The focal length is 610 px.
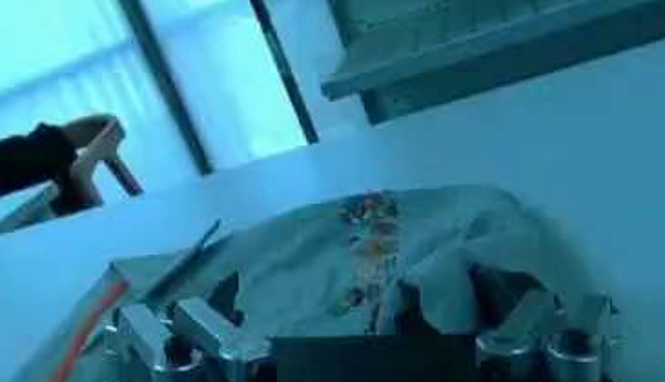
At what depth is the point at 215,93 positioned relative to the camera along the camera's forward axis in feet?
6.132

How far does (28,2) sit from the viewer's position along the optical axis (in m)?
1.848

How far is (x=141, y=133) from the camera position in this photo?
1.957m

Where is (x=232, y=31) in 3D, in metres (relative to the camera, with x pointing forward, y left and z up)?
(1.779, 0.298, 0.475)

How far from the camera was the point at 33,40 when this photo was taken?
189.2 centimetres

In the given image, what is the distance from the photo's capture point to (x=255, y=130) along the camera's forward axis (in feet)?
6.215

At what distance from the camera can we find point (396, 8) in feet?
4.893

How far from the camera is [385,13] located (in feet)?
4.922

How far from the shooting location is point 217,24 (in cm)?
178.3

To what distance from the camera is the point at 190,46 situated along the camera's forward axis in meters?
1.823
